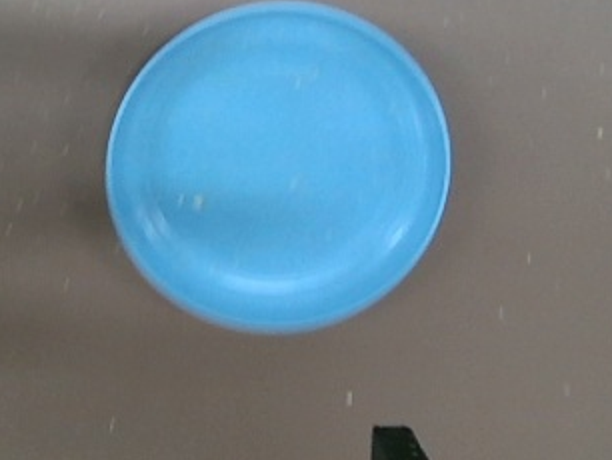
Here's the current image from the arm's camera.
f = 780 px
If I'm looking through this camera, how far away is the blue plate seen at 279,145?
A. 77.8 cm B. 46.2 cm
B
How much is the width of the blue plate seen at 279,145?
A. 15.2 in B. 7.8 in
B
